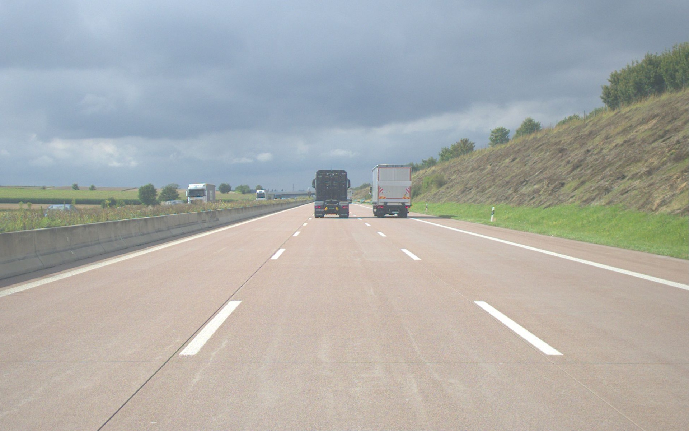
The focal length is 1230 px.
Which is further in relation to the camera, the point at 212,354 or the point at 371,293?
the point at 371,293

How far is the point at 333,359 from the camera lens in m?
11.5

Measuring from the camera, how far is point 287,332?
13.7 meters

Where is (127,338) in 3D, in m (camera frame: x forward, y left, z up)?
(13.06, 2.28, -1.35)

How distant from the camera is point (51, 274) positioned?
76.5 ft

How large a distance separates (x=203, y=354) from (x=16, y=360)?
174 centimetres

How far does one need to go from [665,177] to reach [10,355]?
53287mm

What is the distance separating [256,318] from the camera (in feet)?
49.8

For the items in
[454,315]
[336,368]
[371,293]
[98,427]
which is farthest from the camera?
[371,293]

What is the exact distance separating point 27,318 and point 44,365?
432 cm

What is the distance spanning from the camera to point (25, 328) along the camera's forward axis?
1399cm

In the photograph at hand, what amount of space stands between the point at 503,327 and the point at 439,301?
11.6ft

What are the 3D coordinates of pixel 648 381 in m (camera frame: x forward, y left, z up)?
(10.29, -2.57, -1.41)

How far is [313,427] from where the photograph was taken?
26.6 feet

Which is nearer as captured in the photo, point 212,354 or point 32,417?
point 32,417

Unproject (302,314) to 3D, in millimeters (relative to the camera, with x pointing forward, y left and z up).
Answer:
(15733, 509, -1311)

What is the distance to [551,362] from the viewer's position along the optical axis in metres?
11.4

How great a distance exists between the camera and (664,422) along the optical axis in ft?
27.6

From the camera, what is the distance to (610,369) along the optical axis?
11000mm

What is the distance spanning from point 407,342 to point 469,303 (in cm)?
466

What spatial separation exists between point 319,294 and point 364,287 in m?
1.65

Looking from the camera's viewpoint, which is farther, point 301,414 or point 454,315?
point 454,315

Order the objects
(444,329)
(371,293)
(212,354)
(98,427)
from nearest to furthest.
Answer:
1. (98,427)
2. (212,354)
3. (444,329)
4. (371,293)
